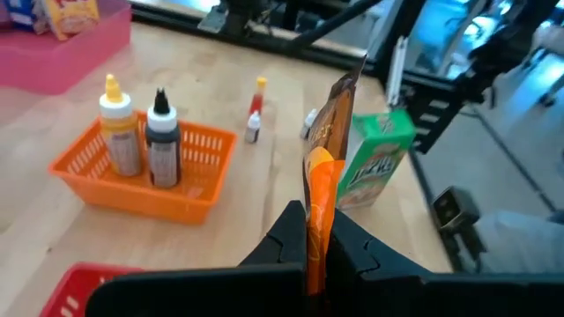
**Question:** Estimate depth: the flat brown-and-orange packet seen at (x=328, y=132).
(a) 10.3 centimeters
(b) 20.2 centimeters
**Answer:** (a)

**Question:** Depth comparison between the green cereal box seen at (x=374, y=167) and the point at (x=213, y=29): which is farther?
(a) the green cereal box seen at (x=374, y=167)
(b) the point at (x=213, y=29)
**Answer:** (b)

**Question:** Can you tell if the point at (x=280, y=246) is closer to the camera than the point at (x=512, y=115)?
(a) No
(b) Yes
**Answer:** (b)

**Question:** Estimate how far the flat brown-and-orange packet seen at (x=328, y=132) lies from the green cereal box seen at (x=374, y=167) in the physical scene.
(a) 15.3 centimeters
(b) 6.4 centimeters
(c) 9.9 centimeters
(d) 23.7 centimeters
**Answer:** (d)

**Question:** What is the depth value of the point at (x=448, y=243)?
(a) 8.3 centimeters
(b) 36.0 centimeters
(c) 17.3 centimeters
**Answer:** (b)

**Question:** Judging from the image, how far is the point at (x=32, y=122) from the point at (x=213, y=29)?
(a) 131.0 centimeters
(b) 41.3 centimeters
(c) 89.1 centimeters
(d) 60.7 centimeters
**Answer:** (b)

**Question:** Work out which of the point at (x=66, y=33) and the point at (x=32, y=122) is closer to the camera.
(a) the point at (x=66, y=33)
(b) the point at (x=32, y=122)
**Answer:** (b)

